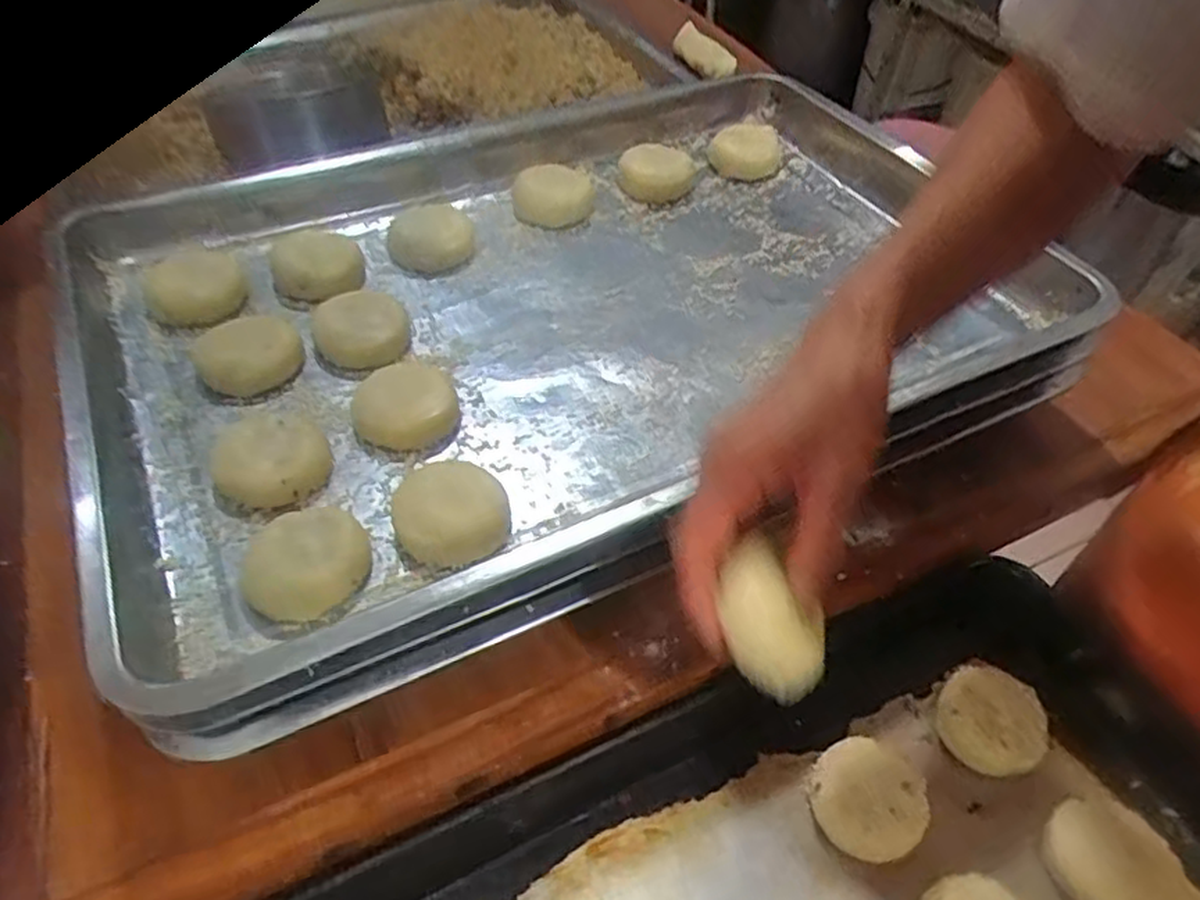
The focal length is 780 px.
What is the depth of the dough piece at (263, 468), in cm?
43.2
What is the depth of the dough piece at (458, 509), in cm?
40.9
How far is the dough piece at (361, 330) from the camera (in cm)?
51.3
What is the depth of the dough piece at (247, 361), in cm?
48.9
